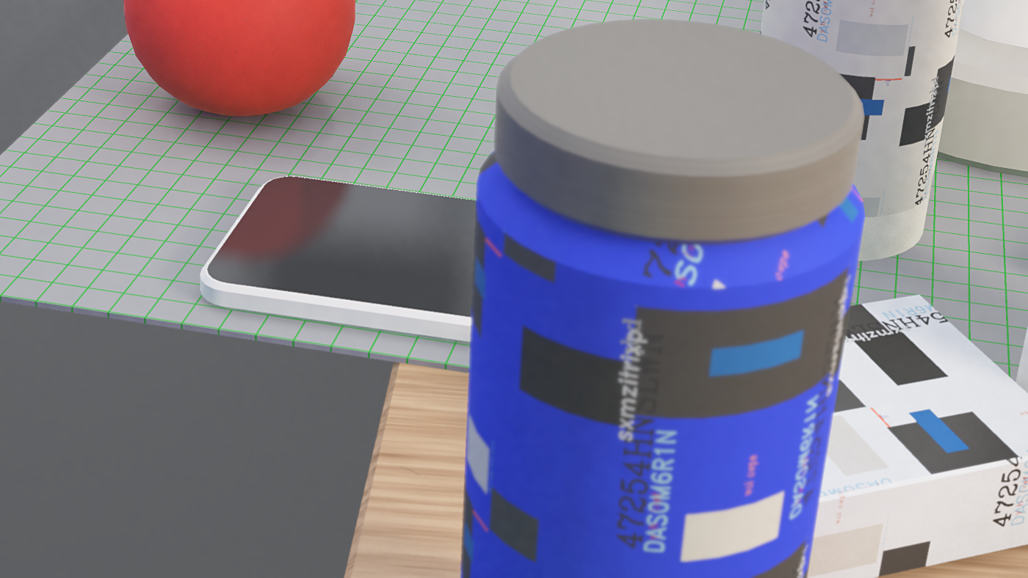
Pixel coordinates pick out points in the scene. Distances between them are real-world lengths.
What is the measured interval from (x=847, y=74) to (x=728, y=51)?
0.730ft

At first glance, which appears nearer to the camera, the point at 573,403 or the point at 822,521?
the point at 573,403

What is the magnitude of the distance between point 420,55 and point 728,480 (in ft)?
1.312

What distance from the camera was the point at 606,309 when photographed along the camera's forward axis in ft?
0.958

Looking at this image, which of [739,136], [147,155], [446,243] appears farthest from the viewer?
[147,155]

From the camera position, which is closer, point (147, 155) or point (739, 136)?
point (739, 136)

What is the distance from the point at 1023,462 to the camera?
0.428 m

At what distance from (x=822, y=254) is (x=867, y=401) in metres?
0.156

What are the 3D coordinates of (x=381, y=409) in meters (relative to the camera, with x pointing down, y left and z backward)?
(0.120, 0.132, -1.853)

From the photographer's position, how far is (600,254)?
0.955ft

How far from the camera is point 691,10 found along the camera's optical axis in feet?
2.414

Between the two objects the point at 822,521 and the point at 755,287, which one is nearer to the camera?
the point at 755,287

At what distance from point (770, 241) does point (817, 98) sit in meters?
0.028

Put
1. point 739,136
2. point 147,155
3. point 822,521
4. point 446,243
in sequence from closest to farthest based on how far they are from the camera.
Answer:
point 739,136, point 822,521, point 446,243, point 147,155

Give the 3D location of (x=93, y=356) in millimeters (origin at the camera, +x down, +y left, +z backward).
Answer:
(69, 432, -1914)

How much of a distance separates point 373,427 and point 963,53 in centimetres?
125.9

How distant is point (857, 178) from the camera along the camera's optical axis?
1.798 ft

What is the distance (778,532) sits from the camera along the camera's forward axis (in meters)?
0.322

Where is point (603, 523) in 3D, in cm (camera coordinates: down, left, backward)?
(3.9, -1.5, -31.2)

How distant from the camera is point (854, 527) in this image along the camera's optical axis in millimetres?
418

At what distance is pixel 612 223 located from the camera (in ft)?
0.944

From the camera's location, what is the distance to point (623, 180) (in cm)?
28.3
